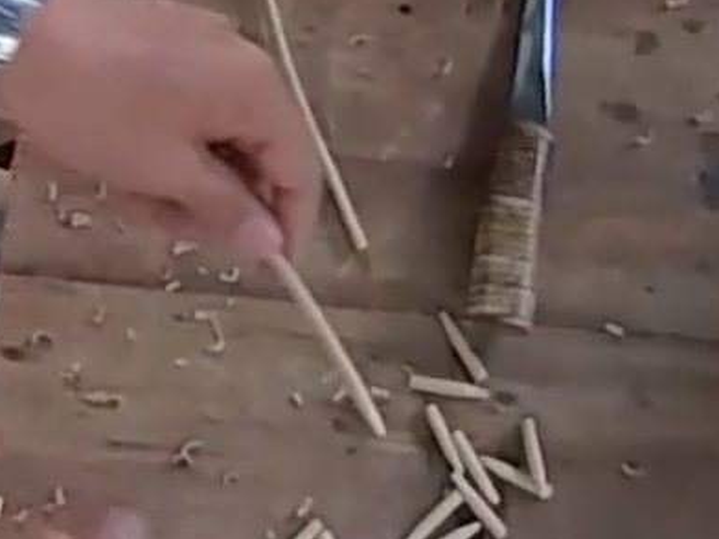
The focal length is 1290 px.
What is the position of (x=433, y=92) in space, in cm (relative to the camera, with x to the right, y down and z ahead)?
(3.3, -8.1, 59.0)

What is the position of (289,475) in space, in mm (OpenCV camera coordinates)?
(-30, 89, 557)

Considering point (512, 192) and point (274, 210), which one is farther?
point (512, 192)

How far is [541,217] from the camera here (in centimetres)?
58.2

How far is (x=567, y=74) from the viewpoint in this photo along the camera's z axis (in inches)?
23.63

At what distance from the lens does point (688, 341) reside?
576 mm

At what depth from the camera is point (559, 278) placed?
57.8cm

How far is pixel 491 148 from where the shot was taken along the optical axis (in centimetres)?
57.5

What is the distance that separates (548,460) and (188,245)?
183 millimetres

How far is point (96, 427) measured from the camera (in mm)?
558

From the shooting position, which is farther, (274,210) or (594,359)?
(594,359)

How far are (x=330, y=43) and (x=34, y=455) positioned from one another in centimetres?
22.9

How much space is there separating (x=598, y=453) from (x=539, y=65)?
177 mm

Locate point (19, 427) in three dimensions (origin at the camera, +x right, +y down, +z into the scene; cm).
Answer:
(-14.8, 6.9, 55.6)

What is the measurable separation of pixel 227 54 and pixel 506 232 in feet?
0.601

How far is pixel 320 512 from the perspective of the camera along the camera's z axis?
1.819 ft

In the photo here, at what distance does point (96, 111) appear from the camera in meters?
0.394

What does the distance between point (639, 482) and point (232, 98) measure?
0.264 metres

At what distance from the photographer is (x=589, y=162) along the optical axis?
0.591 meters

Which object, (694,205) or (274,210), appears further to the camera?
(694,205)

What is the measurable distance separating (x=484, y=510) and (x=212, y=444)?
0.120 meters
